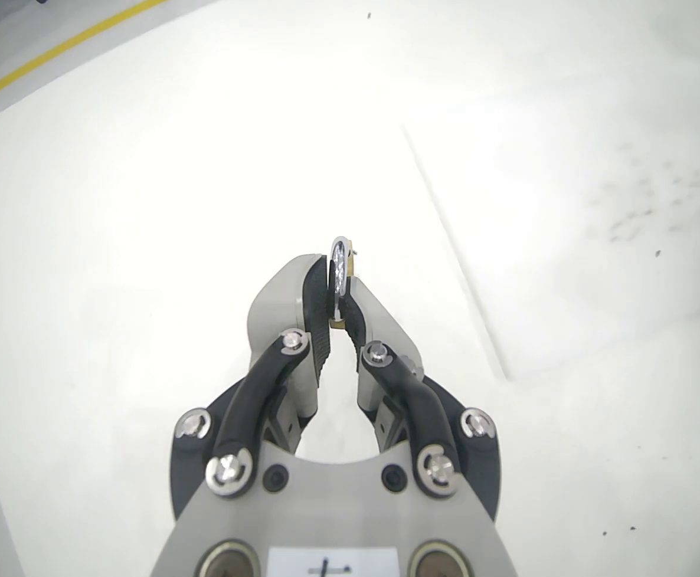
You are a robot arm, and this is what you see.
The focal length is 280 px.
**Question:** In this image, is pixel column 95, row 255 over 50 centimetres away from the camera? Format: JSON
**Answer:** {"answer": false}

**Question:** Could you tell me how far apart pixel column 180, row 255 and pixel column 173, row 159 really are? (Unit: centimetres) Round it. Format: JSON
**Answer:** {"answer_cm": 8}

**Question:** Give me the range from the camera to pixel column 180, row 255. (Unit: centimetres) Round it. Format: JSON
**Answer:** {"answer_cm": 20}

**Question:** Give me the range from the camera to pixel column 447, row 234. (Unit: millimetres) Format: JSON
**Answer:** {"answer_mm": 197}

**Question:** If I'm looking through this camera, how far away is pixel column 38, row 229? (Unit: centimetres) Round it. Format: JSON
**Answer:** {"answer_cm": 20}

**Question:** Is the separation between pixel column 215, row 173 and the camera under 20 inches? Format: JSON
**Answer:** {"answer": true}

